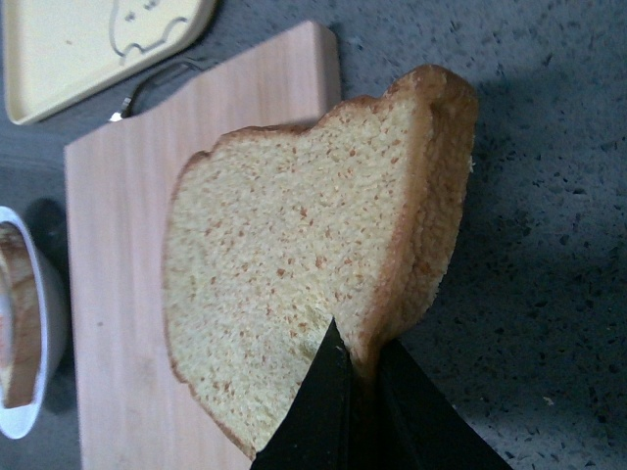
What depth would a depth sensor at the camera report for pixel (301, 288)? -> 11.1 centimeters
What depth would a depth sensor at the camera report for pixel (279, 311)? -> 11.7 centimeters
What depth would a depth sensor at the camera report for pixel (543, 346)? -> 11.7 centimeters
What depth would a depth sensor at the camera report for pixel (517, 225)? -> 12.1 centimeters
What depth would a depth sensor at the camera report for pixel (25, 169)? -> 38.9 centimeters
What depth would a depth sensor at the camera report for pixel (504, 311)? -> 12.4 centimeters
